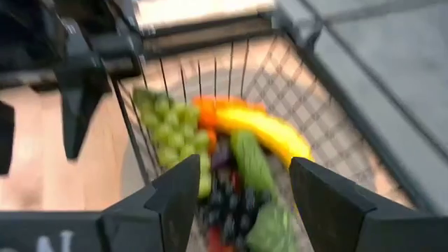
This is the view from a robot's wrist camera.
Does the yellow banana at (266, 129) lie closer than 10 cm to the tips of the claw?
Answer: No.
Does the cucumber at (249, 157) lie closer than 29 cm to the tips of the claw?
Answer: Yes.
